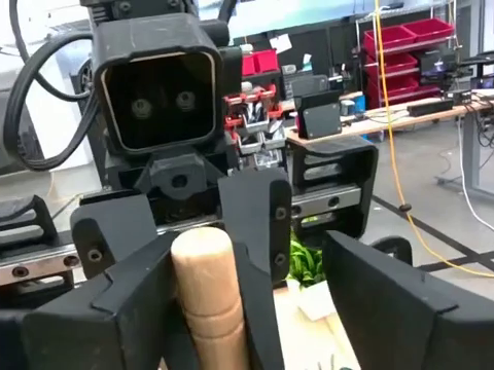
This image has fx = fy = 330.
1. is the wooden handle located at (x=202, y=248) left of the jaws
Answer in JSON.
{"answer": true}
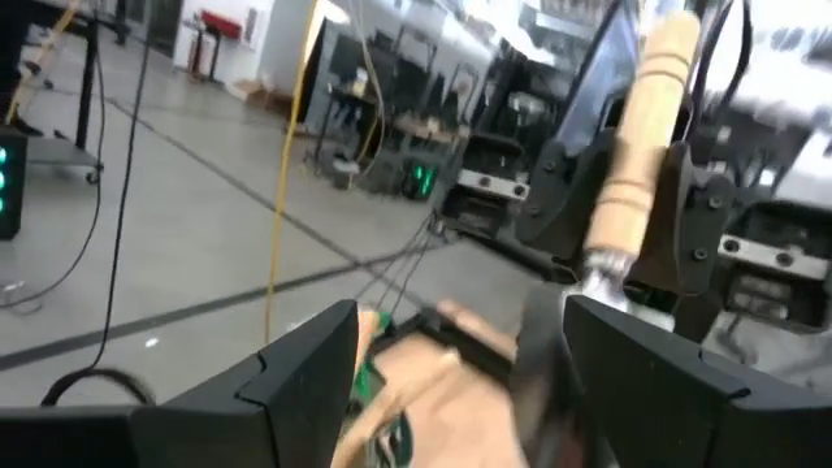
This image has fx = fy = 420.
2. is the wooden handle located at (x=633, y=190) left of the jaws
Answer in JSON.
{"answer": false}
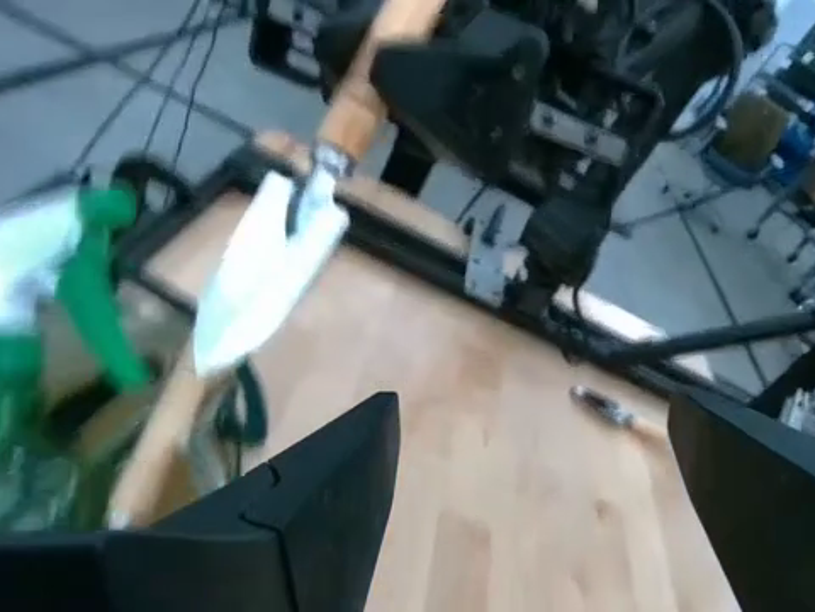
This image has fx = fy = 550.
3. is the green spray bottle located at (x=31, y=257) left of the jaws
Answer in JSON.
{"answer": true}
